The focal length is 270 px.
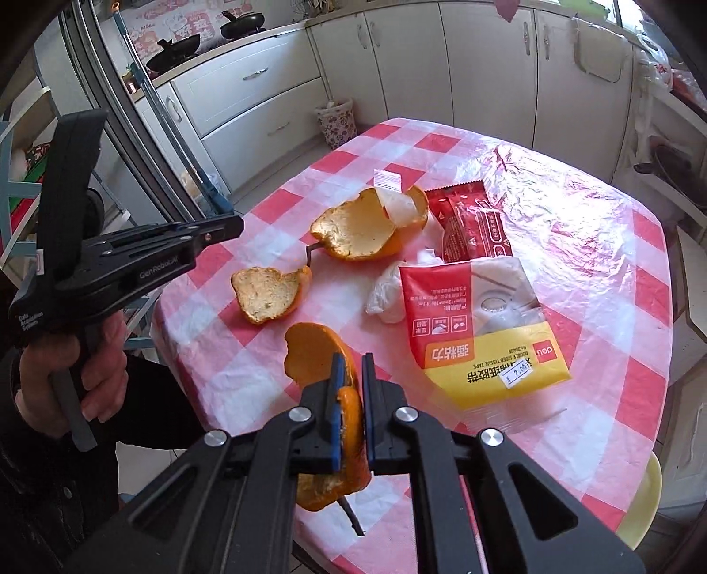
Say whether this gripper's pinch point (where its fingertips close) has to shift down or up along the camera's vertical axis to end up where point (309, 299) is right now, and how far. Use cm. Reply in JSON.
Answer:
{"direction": "up", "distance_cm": 3.4}

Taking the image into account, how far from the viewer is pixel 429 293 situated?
182mm

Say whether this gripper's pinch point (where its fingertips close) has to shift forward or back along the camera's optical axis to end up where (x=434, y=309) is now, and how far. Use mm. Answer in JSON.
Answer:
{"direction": "forward", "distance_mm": 47}

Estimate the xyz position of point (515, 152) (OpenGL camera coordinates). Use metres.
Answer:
(0.231, 0.205, -0.298)

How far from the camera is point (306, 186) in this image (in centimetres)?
33.9

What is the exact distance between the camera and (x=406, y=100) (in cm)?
103.0

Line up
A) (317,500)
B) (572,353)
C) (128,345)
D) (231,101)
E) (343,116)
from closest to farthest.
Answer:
(317,500) → (572,353) → (128,345) → (231,101) → (343,116)

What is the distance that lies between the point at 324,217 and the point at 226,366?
0.158 metres

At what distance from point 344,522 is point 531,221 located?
30.1 centimetres

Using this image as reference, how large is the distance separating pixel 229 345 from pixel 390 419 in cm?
18.5

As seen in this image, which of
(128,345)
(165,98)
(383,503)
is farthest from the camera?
(165,98)

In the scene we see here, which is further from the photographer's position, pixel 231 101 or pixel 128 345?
pixel 231 101

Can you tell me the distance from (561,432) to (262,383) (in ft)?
0.712

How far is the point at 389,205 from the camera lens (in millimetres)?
215

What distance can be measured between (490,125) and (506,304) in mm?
1103

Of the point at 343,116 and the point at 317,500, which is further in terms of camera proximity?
the point at 343,116

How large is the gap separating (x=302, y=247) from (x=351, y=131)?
4.253ft

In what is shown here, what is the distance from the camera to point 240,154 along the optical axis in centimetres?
109.9

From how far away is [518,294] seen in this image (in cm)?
17.2

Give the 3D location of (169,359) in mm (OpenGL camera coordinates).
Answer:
(-201, -69, -243)

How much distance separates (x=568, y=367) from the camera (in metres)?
0.144

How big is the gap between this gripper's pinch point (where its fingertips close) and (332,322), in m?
0.086

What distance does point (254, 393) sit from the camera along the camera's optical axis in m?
0.188

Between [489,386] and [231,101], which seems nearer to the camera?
[489,386]

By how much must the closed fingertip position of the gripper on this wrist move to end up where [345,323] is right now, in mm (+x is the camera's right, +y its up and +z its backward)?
(-7, 15, -80)

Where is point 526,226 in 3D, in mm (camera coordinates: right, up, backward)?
(172, 69, -224)

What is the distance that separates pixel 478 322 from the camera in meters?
0.167
